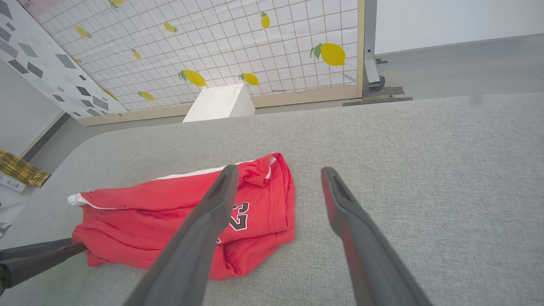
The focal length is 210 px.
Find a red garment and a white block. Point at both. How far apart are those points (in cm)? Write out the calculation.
Red garment: at (134, 216), depth ≈ 25.8 cm
White block: at (223, 102), depth ≈ 83.8 cm
Offset across the image ≈ 27.7 cm
Depth offset = 83.8 - 25.8 = 58.0 cm
Distance = √(offset across the image² + depth offset²) = √(27.7² + 58.0²) = 64.3 cm
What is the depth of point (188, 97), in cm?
102.0
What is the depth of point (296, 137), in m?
0.321
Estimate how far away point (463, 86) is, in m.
0.711
